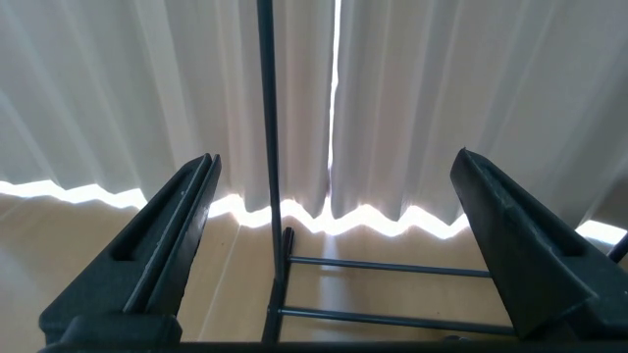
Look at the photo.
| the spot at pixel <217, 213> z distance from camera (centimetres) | 93.7 |
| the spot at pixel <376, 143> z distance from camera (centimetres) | 83.1 |
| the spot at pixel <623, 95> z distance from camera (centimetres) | 69.4 |
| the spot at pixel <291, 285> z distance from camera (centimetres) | 76.7 |
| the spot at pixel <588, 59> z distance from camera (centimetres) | 64.8 |
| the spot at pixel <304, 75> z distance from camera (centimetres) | 74.5 |
